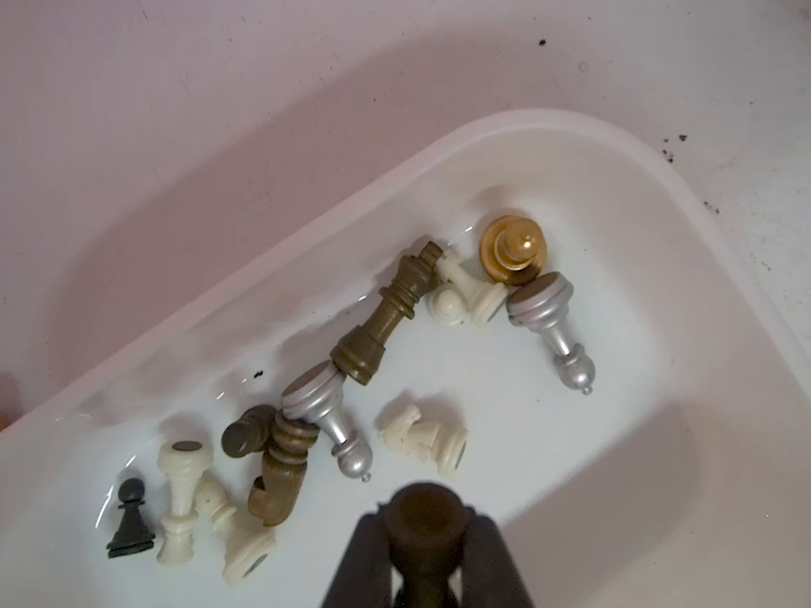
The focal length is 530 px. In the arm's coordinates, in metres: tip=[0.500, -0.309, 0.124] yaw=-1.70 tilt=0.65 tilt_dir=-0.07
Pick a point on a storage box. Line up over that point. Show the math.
Storage box: at (562, 118)
Going straight down, the gripper lands at: (421, 544)
Offset right in the image ≈ 0.038 m
Offset up in the image ≈ 0.093 m
Image right, in the arm's axes = (cos(yaw), sin(yaw)) = (cos(-1.70), sin(-1.70)) = (-0.129, -0.992)
Image up, in the arm's axes = (-sin(yaw), cos(yaw)) = (0.992, -0.129)
Move = offset right × image right + offset up × image up = 0.038 × (-0.129, -0.992) + 0.093 × (0.992, -0.129) = (0.087, -0.050) m
Target = tip + move = (0.500, -0.309) + (0.087, -0.050) = (0.587, -0.359) m
Length of the move = √(0.087² + (-0.050)²) = 0.100 m
Lined up already (within 0.02 m)? 0.100 ≥ 0.02, so no
